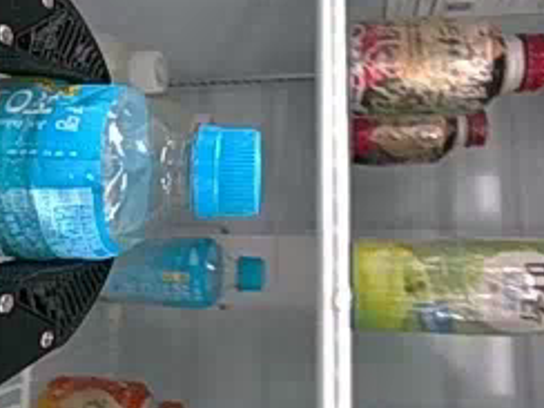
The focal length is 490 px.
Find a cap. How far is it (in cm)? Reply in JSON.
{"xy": [226, 150], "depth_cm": 16.6}
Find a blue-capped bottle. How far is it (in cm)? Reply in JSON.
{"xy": [179, 273], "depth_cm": 41.5}
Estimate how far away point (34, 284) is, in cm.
13.6
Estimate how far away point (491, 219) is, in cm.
56.0
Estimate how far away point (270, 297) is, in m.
0.574
